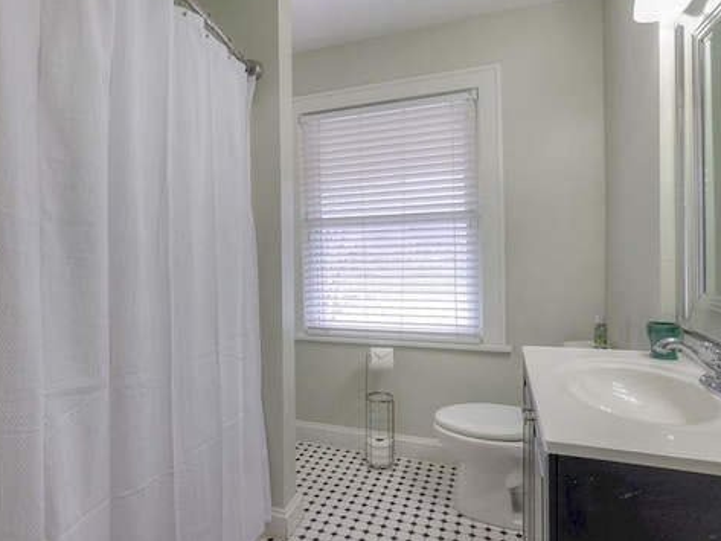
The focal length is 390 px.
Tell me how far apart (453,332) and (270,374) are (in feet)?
3.59

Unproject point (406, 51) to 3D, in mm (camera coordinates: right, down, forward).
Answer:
(245, -1257, 2250)

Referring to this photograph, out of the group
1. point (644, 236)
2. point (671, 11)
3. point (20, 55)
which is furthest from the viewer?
point (644, 236)

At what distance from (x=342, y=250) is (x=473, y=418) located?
1.15 metres

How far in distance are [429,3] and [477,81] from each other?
0.47 metres

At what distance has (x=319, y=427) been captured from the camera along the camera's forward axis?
2442mm

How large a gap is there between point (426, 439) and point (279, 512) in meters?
0.97

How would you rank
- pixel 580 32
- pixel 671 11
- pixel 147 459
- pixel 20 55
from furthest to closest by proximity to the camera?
pixel 580 32 > pixel 671 11 > pixel 147 459 > pixel 20 55

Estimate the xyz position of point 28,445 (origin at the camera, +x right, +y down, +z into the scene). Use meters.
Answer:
(-0.56, 0.30, 0.61)

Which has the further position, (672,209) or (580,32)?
(580,32)

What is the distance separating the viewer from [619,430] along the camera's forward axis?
0.78 metres

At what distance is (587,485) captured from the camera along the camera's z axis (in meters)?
0.74

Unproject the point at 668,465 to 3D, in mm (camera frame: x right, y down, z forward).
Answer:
(496, 319, 706)

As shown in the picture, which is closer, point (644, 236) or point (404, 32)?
point (644, 236)

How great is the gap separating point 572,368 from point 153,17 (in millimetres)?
1541

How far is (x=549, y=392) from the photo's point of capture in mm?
993

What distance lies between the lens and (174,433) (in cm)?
105

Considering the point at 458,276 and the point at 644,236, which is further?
the point at 458,276

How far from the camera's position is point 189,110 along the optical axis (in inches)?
44.6

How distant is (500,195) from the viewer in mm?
2151

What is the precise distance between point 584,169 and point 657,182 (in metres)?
0.72

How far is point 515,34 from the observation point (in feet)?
6.96

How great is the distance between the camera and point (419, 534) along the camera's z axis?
1.68 metres
